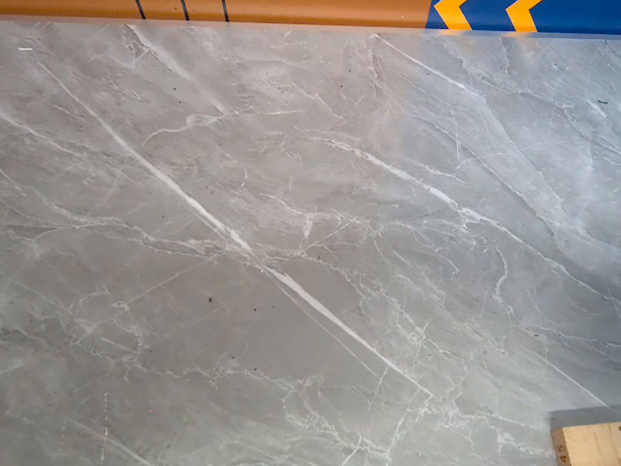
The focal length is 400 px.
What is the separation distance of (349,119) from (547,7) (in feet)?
0.928

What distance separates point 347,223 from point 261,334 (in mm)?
95

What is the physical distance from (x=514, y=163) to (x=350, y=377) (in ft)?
0.726

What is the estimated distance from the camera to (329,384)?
241 millimetres

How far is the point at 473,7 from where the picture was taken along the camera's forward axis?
0.423m

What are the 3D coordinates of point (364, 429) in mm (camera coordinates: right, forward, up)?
(32, 227, -108)

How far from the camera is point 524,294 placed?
0.867 feet

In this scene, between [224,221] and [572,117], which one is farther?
[572,117]

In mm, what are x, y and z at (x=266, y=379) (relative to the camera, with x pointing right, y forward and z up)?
(-25, 245, -82)

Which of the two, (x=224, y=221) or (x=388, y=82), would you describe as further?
(x=388, y=82)

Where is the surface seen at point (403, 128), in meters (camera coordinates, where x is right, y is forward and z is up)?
(0.081, 0.342, 0.083)

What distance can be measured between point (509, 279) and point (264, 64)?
267 millimetres

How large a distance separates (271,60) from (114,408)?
279 mm

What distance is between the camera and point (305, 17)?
1.408 feet

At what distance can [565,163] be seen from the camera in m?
0.323

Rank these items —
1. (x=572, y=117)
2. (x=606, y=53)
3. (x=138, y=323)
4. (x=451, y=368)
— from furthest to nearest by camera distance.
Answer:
1. (x=606, y=53)
2. (x=572, y=117)
3. (x=138, y=323)
4. (x=451, y=368)

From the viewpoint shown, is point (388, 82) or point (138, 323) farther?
point (388, 82)

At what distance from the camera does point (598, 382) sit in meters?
0.231

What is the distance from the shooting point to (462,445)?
0.219 m

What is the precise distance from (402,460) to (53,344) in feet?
0.685

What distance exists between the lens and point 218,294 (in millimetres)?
273

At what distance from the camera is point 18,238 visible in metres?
0.297

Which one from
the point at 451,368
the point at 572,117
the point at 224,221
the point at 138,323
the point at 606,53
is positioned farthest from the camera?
the point at 606,53
